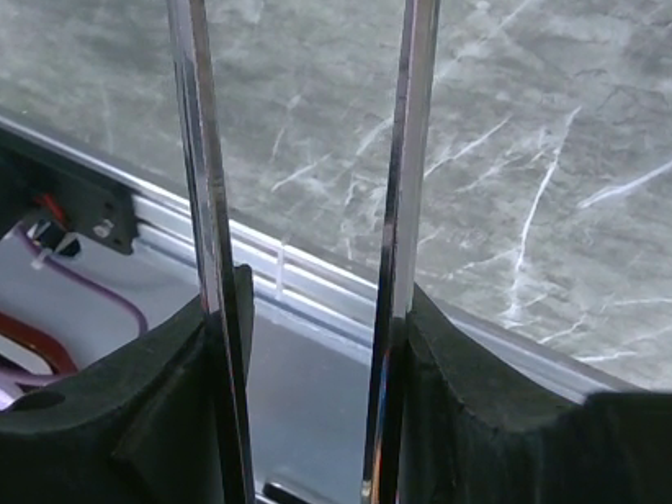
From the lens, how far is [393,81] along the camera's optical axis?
24.9cm

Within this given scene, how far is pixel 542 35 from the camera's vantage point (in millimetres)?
209

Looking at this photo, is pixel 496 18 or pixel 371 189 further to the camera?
pixel 371 189

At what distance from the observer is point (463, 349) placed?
0.096 m

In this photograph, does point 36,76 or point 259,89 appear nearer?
point 259,89

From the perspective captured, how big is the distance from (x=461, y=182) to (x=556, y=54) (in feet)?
0.249

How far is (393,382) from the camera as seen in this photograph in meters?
0.115

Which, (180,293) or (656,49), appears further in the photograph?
(180,293)

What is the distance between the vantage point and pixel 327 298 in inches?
15.52

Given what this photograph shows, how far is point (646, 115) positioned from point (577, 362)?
0.534ft

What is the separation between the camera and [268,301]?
42.6 centimetres

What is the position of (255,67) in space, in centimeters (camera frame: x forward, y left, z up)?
(27.4, 3.5, 8.0)

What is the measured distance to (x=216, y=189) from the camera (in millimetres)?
97

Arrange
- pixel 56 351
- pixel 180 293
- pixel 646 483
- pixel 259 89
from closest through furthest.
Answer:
pixel 646 483
pixel 259 89
pixel 180 293
pixel 56 351

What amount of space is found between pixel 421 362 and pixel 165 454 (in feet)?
0.118

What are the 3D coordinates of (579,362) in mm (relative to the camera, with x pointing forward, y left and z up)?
(338, -127, -57)

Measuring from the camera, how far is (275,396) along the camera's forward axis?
0.549 m

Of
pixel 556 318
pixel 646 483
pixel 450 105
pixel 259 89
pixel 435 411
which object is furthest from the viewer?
pixel 556 318

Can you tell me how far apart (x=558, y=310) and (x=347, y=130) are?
0.135 metres

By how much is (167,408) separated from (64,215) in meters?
0.392

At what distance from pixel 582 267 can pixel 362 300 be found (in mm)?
136

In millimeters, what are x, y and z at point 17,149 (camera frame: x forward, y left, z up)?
(399, 200, 64)

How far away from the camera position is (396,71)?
0.800ft
